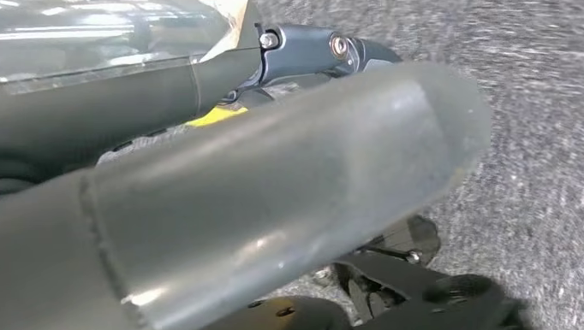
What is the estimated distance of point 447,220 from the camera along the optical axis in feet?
0.738

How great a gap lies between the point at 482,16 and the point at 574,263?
0.520 feet

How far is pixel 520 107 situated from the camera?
0.698 feet

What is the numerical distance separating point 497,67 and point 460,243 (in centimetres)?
11.1

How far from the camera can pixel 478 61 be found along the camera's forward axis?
0.223 m

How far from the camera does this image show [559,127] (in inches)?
8.05

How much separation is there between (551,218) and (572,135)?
50mm

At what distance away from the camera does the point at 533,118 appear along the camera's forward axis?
8.26 inches

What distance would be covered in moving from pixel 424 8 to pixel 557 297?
0.640ft

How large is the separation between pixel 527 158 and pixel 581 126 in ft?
0.112

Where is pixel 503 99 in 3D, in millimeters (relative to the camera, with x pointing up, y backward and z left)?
(40, -216, -130)

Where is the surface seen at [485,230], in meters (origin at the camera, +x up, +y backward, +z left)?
(-0.040, -0.216, -0.119)

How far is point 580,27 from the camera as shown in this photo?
203mm

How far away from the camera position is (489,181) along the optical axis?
0.217 meters

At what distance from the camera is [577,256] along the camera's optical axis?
198 millimetres

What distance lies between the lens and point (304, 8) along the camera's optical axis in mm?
267

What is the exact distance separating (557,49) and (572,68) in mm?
14

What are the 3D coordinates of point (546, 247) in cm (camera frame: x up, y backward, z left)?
(-4.9, -20.4, -15.0)
